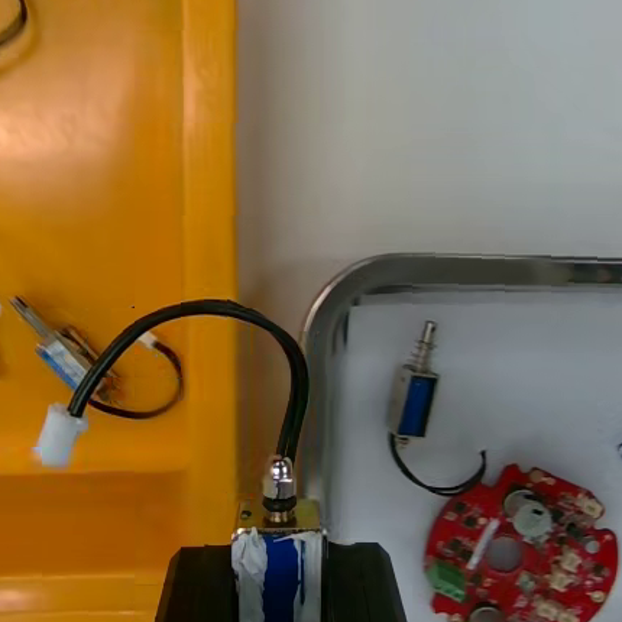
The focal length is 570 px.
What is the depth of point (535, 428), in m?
0.271
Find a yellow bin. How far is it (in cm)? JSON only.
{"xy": [104, 165], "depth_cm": 23.9}
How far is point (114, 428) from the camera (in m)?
0.260
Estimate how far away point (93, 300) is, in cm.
24.8
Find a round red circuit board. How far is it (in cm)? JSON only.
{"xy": [538, 550], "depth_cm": 27.2}
